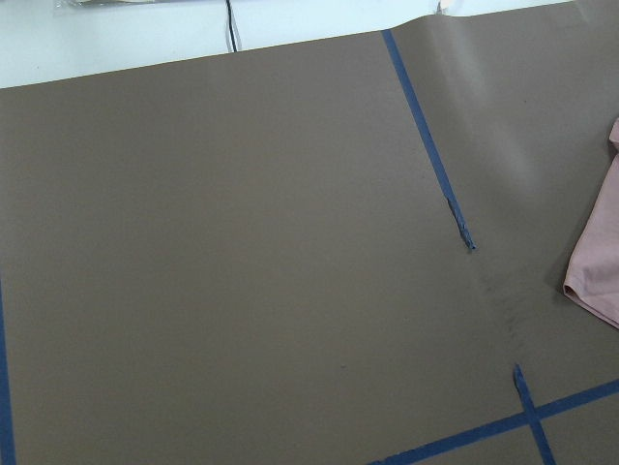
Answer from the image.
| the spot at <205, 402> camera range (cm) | 35.4 |
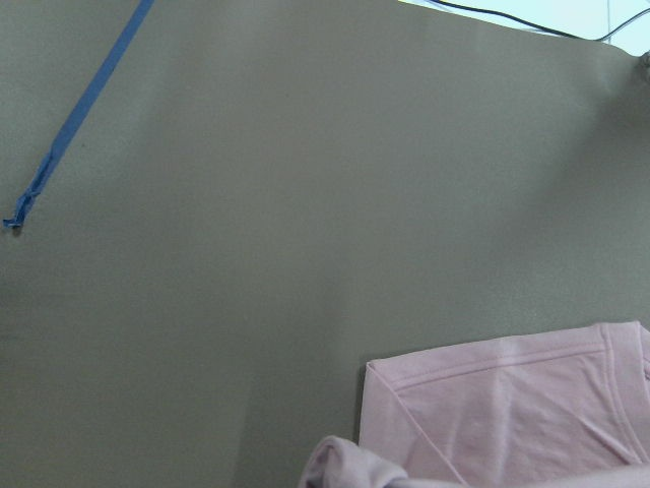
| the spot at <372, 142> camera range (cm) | 30.5 |
